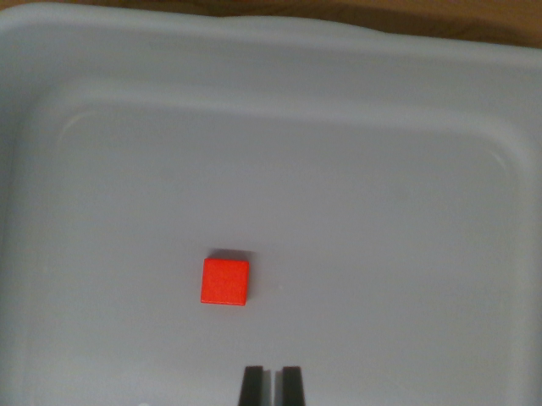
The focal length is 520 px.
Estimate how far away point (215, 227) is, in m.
0.534
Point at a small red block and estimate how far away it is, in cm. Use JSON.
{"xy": [223, 282], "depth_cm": 51.0}
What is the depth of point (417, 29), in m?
0.557
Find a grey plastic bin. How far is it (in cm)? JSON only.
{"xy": [356, 186], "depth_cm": 54.2}
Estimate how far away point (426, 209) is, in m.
0.543
